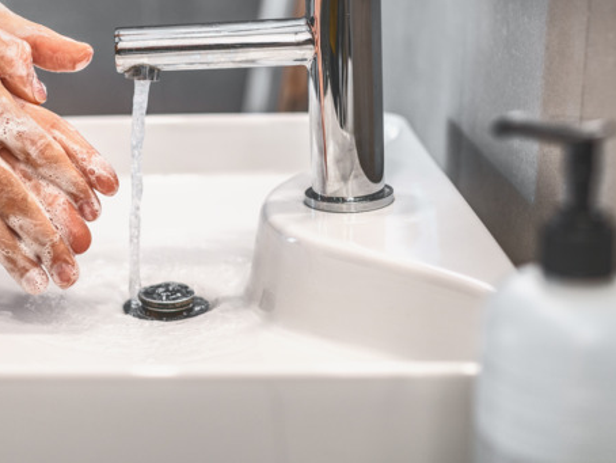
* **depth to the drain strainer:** 110.0 centimeters
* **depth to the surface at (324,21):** 108.4 centimeters
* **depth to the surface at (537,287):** 72.7 centimeters
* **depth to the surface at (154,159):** 139.3 centimeters
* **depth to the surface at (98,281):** 117.5 centimeters
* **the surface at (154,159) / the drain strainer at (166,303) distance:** 31.0 centimeters
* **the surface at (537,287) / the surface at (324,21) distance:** 39.6 centimeters
